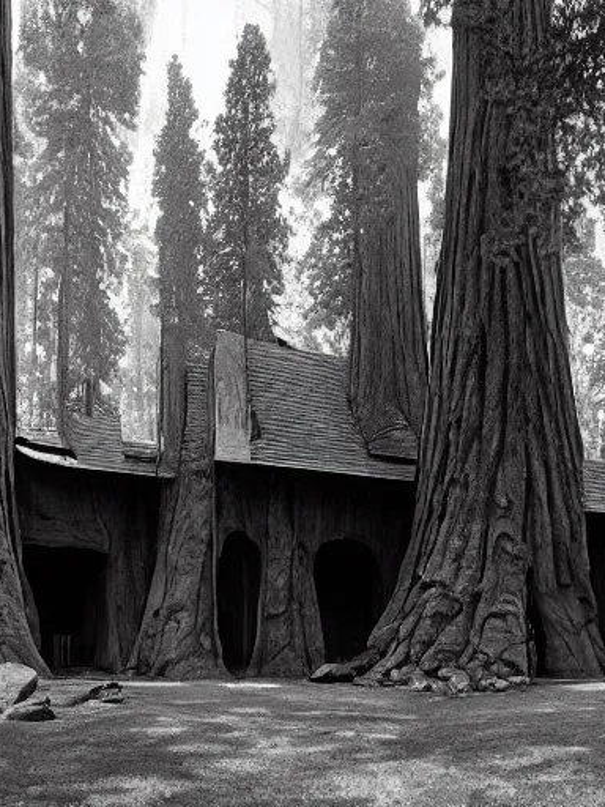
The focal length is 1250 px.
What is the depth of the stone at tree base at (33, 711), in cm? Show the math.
Edges: (2, 716), (55, 708)
Actual span ≈ 34.8 cm
Span in pixels = √((55 − 2)² + (716 − 708)²) = 54 px
Depth = focal length × actual span ÷ span in pixels = 1250 × 34.8 ÷ 54 = 805.6 cm
